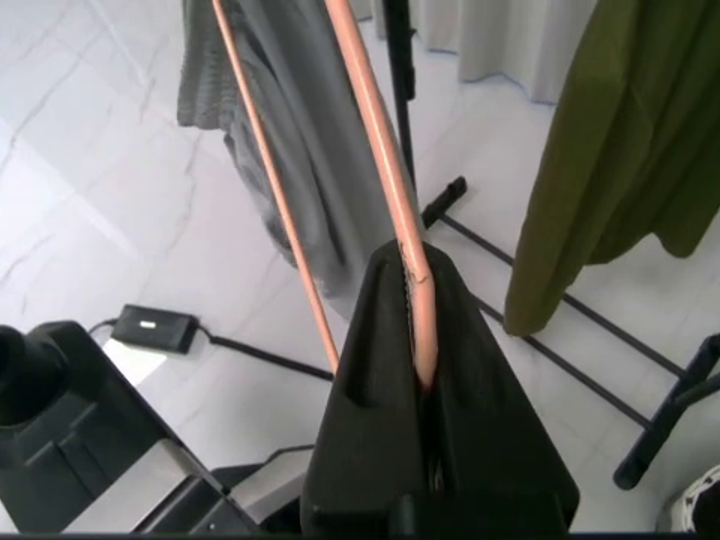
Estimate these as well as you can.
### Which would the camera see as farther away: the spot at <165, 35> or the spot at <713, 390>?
The spot at <165, 35>.

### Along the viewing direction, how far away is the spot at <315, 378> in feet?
About 3.9 ft.

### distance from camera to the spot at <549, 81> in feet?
About 4.7 ft.

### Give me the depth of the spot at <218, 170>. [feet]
About 5.2 ft.

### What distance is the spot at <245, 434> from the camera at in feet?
About 3.7 ft.

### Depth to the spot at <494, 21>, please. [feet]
About 4.7 ft.

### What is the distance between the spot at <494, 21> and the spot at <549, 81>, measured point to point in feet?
About 0.8 ft.

